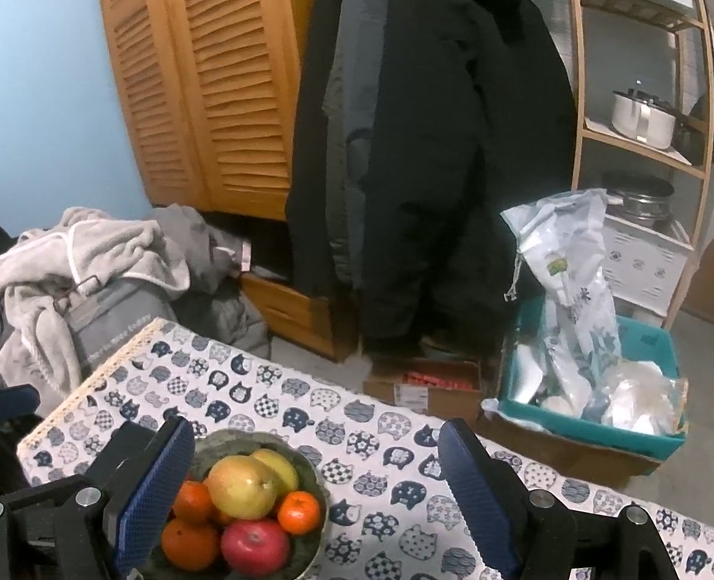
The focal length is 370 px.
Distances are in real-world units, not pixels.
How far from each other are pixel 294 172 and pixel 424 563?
66.1cm

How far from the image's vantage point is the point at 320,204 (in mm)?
663

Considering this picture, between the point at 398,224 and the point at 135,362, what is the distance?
1.677 ft

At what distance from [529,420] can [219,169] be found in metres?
0.883

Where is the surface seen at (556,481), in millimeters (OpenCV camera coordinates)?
(244, 216, 348)

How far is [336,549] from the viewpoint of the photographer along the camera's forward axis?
0.318 m

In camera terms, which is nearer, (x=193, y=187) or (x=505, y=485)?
(x=505, y=485)

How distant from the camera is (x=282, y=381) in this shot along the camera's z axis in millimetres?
515

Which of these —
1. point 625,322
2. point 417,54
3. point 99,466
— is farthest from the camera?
point 625,322

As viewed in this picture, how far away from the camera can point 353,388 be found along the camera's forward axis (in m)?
0.978

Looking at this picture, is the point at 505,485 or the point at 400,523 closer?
the point at 505,485

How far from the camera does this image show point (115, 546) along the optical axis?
0.050 meters

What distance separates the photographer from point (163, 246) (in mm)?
708

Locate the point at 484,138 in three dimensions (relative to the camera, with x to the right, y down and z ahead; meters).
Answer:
(0.198, -0.233, 0.509)

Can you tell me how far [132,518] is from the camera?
58mm

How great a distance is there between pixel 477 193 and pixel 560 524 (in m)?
0.555

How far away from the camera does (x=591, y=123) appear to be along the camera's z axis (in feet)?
1.958

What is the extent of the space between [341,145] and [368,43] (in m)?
0.182

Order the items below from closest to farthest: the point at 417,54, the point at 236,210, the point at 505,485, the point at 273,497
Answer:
the point at 505,485, the point at 273,497, the point at 417,54, the point at 236,210

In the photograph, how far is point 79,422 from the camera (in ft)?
1.480

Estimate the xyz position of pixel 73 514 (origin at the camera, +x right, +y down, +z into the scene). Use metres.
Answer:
(-0.062, 0.049, 0.052)

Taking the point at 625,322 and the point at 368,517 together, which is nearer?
the point at 368,517

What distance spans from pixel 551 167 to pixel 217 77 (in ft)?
2.365
